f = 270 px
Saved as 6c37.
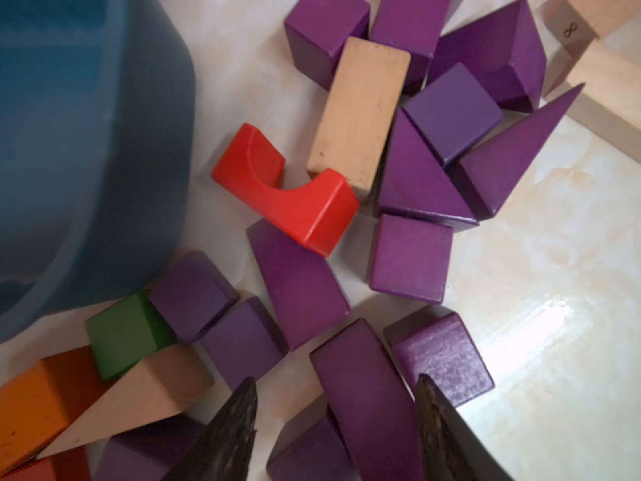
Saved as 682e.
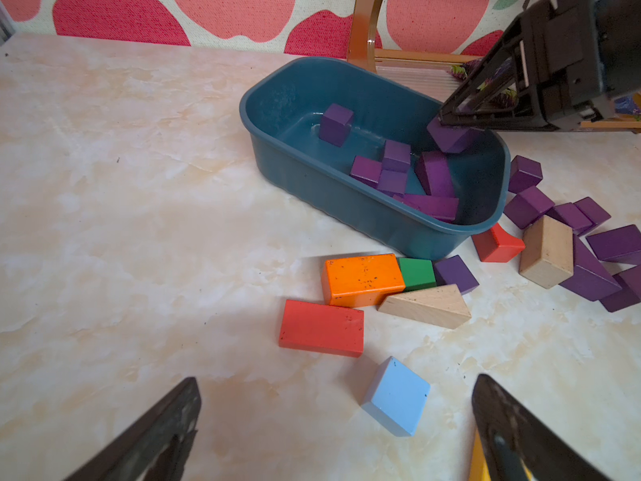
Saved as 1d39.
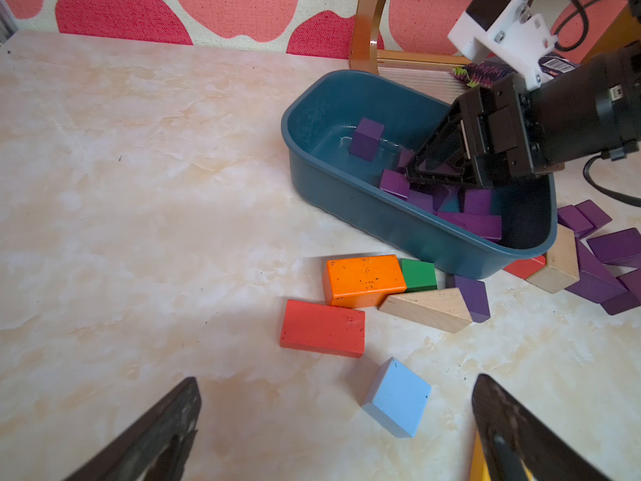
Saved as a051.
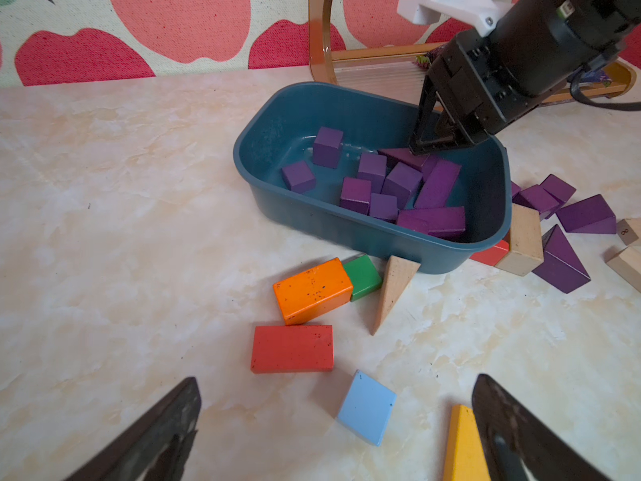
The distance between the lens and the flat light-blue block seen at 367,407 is 7 in.
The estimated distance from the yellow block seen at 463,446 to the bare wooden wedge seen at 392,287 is 4 in.
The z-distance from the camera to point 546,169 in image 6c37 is 5 in.
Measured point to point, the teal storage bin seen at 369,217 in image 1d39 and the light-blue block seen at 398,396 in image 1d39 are 5 in apart.
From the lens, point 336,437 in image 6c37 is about 4 in away.
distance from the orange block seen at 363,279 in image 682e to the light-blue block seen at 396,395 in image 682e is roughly 3 in
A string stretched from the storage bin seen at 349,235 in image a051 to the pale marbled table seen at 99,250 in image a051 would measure 9 in.
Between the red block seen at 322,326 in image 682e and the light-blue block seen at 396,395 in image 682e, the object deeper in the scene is the red block.
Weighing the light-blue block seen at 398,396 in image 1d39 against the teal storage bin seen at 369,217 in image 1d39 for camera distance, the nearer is the light-blue block.
